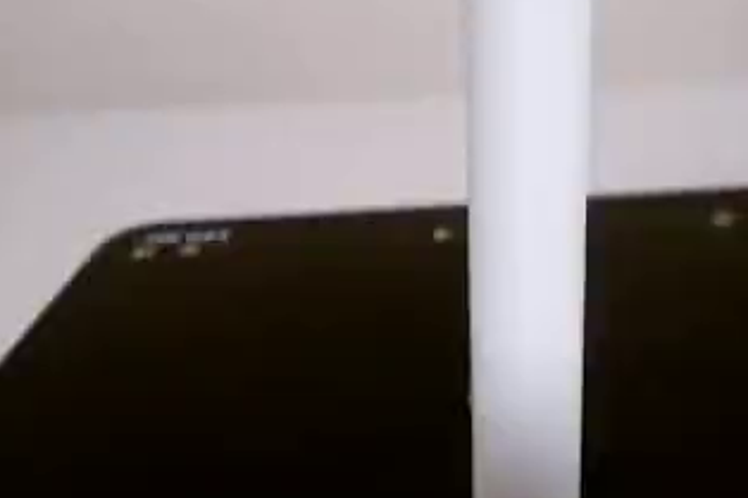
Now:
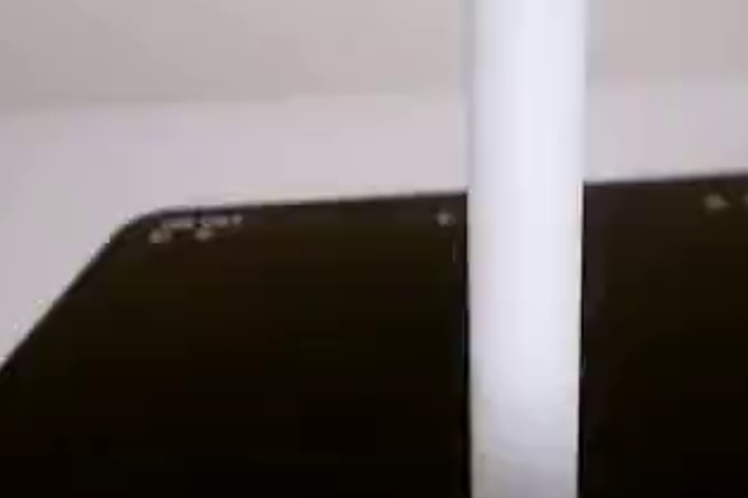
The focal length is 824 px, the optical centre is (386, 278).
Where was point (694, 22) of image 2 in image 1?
[696, 29]
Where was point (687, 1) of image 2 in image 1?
[689, 7]
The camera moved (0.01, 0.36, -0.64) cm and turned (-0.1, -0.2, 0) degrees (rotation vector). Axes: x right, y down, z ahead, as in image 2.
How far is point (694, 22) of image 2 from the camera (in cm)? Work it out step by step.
Same point in image 1: (696, 29)
Lens distortion: small
Without the rotation = (696, 29) rotated by (0.1, 0.2, 0) degrees = (699, 27)
Disparity in x = 699 − 694 = 5 px, too small to triangulate
Depth ≈ 33.5 cm
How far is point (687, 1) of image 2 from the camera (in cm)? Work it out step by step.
Same point in image 1: (689, 7)
Lens distortion: small
Without the rotation = (689, 7) rotated by (0.1, 0.2, 0) degrees = (692, 5)
Disparity in x = 692 − 687 = 5 px, too small to triangulate
Depth ≈ 33.3 cm
